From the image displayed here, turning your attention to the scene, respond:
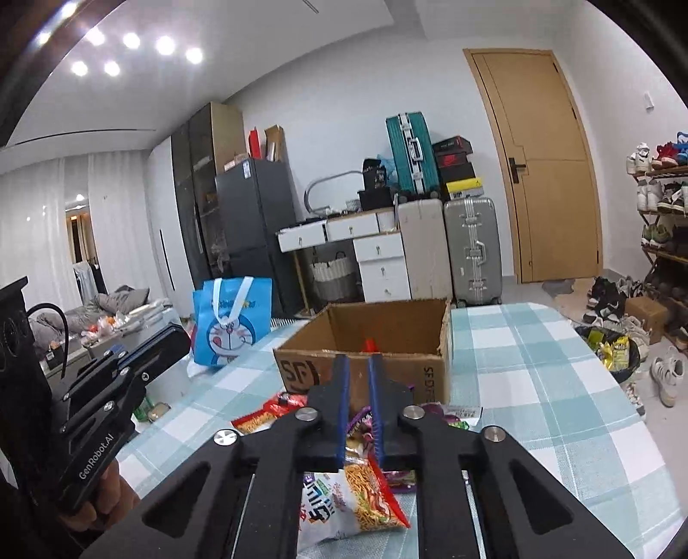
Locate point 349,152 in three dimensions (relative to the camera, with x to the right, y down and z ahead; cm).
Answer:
(-7.0, -142.5, 233.6)

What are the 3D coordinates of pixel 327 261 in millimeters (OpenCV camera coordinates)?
(-279, -337, 2487)

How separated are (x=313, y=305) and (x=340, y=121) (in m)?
1.925

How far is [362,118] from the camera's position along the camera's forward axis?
2166 mm

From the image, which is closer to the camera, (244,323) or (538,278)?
(244,323)

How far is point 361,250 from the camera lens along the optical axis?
213.6 cm

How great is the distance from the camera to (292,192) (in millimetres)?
2671

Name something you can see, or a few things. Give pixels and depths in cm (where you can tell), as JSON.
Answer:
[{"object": "checked tablecloth", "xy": [538, 387], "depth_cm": 30.1}, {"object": "red packet", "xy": [267, 415], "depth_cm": 29.6}, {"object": "open cardboard box", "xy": [379, 340]}, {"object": "blue Doraemon bag", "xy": [232, 323], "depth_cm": 73.5}]

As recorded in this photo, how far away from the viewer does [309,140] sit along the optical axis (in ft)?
7.912

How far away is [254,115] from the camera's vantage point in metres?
2.484

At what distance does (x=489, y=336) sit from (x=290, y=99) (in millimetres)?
3089

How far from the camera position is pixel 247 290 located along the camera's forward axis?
29.62 inches

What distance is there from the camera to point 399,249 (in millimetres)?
2022

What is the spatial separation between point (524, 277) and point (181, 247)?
4.029 m

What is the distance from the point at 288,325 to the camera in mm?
772

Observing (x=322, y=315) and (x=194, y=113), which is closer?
(x=322, y=315)

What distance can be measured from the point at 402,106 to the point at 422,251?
1.468 metres

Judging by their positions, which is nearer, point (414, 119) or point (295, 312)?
point (414, 119)
